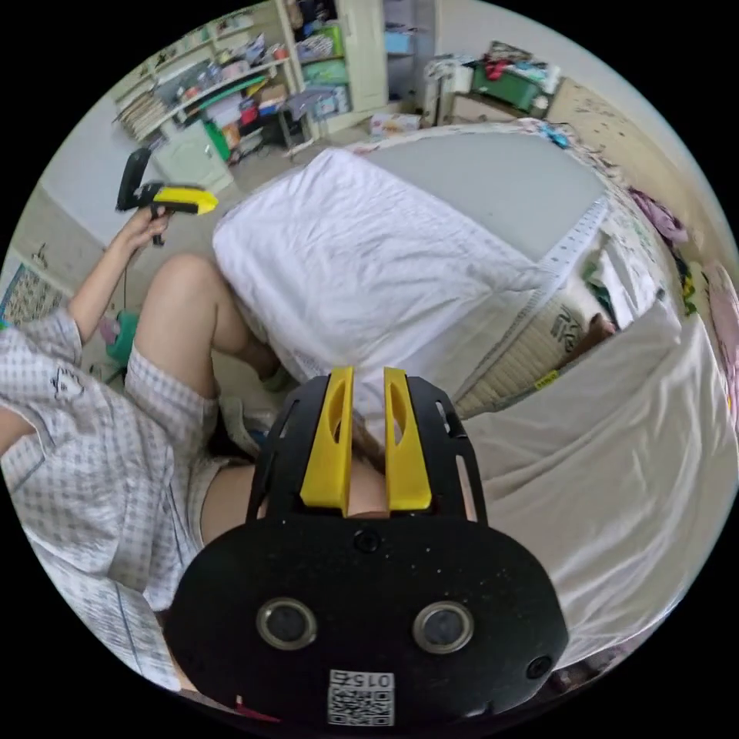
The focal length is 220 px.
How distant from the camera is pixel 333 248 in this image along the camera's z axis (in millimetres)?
282

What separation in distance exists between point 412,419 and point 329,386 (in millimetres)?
42

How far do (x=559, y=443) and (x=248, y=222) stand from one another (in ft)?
1.867

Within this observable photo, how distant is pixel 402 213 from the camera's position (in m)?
0.291

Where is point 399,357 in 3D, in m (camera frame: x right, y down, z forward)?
(0.036, -0.020, 0.268)

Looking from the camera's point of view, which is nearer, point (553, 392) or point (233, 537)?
point (233, 537)

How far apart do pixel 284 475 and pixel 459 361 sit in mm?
255

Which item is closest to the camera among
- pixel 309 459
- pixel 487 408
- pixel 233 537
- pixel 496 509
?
pixel 233 537

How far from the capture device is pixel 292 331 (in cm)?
27.2

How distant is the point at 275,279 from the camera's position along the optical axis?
0.928 ft

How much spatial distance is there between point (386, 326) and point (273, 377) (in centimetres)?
67.0

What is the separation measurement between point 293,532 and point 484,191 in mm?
585

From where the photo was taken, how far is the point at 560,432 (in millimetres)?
148

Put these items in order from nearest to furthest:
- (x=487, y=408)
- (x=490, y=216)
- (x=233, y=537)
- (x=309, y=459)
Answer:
(x=233, y=537), (x=309, y=459), (x=487, y=408), (x=490, y=216)

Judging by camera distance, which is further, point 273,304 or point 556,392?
point 273,304

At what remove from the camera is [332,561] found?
40 mm

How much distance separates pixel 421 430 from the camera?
0.080 meters

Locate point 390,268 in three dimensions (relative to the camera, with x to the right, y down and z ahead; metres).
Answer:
(0.027, -0.142, 0.273)

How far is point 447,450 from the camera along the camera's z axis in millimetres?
73

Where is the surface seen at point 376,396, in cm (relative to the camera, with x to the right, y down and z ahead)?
(0.6, 2.7, 26.5)

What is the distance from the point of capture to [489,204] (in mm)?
322

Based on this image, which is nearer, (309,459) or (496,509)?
(309,459)

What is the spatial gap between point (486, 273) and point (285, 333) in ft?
1.019
